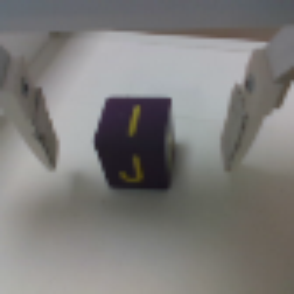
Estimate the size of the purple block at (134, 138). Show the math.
Actual span ~ 4.1 cm
Endpoints: (134, 99), (134, 187)
Apparent span = 187 - 99 = 88 px
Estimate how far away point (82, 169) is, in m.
0.196
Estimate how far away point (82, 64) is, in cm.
26.3
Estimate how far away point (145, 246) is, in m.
0.162
